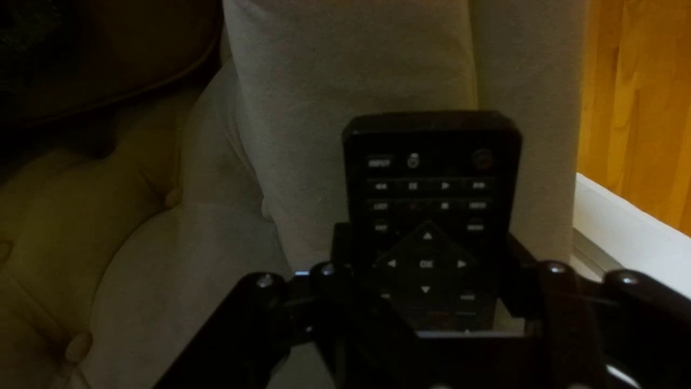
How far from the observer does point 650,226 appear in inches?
16.01

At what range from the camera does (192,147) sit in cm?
31.0

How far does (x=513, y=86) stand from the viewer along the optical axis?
18.2 centimetres

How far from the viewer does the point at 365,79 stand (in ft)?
0.46

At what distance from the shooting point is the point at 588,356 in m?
0.08

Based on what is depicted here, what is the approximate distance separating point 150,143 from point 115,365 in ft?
0.64

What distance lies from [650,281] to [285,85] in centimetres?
13.3

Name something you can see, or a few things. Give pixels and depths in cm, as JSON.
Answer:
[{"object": "black remote control", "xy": [426, 238], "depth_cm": 13.8}]

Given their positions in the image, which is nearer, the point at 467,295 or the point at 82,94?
the point at 467,295

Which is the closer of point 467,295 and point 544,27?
point 467,295

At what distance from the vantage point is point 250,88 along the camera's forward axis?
6.35 inches

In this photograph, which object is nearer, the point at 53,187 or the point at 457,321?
the point at 457,321

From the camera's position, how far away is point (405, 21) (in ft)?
0.44

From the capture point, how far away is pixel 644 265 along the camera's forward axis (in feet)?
1.23

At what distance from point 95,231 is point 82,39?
156mm

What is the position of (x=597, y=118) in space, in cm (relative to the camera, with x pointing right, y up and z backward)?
(64.2, 19.9, -101.5)

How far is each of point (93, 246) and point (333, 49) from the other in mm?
265

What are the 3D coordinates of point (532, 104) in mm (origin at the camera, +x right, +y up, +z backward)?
(88, 44, -189)
